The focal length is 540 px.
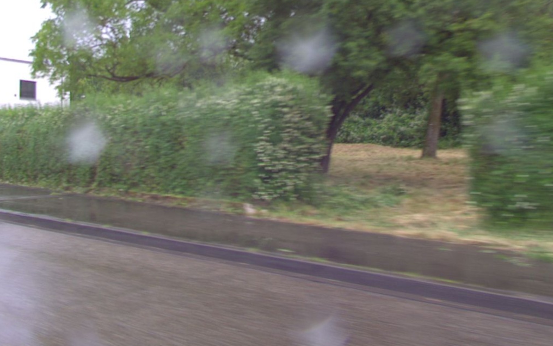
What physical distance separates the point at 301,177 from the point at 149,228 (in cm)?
403

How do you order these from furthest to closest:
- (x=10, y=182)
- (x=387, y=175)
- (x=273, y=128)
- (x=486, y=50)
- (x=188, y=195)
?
(x=387, y=175) → (x=10, y=182) → (x=486, y=50) → (x=188, y=195) → (x=273, y=128)

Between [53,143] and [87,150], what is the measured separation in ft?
6.34

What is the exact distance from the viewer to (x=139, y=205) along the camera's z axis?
12340 mm

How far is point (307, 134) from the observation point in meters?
10.6

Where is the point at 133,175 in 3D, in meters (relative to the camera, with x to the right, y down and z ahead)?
(-3.47, 0.06, 12.92)

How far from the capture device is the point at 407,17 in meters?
13.2

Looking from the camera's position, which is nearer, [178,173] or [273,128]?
[273,128]

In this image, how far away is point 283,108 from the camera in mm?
10160

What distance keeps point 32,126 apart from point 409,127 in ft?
104

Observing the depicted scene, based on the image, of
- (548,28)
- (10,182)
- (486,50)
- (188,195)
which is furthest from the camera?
(10,182)

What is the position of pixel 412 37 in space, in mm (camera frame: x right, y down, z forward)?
(3687, -3601, 15137)

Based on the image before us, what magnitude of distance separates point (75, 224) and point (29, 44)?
7.91 m

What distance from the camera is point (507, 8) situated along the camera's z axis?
14.1 m

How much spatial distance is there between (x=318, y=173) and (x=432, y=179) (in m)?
9.06

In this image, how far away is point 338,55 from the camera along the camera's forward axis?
43.1ft

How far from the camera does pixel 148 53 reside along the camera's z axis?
740 inches

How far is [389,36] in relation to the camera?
13728 millimetres

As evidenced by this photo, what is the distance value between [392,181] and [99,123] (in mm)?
9221

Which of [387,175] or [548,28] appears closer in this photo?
[548,28]

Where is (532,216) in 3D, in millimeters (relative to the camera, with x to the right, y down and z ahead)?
(3450, 556, 7883)

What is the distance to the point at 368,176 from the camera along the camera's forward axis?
17.8 m
